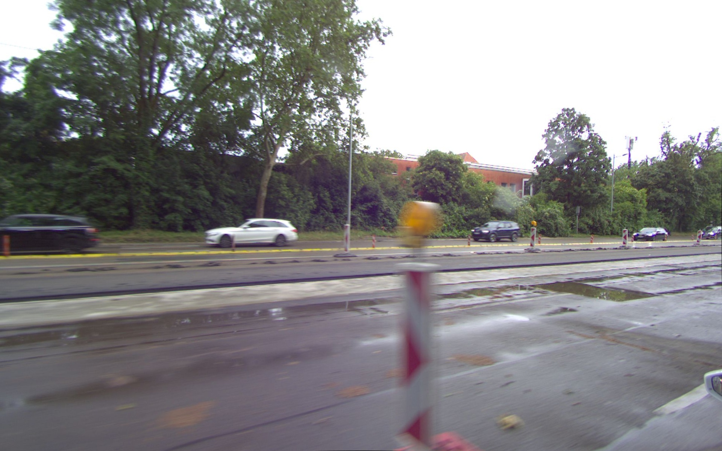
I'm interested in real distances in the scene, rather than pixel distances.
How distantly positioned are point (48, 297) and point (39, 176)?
17.8m

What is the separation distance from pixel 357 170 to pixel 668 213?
5141 cm

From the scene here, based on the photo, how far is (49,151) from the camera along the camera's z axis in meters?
23.6

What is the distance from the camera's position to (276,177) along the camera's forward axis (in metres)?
29.0

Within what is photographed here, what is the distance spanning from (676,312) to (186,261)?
38.5 ft

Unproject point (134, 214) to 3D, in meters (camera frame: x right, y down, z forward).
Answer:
(-12.76, -0.72, 20.57)

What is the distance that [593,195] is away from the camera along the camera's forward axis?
43404mm

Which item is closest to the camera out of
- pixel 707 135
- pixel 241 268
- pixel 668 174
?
pixel 241 268

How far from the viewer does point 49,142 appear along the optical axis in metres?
21.7

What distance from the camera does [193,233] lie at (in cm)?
2078

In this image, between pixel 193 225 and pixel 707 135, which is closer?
pixel 193 225

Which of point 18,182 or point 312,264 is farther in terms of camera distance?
point 18,182

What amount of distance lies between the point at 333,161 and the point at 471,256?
18.0 m

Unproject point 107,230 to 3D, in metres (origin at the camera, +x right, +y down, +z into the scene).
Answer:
(-9.93, 0.08, 14.36)

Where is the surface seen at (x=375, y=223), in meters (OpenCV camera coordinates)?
(0.99, -0.42, 30.34)

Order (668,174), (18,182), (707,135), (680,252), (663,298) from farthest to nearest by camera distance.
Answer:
(707,135)
(668,174)
(680,252)
(18,182)
(663,298)

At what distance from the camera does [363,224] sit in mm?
29049

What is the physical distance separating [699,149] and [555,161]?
27311 mm

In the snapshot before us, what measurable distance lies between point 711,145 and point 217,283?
78869 millimetres

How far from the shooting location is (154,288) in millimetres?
7547

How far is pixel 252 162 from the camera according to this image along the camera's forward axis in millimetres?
28066

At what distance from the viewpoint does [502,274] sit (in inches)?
438

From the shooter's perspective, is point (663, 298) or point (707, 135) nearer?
point (663, 298)
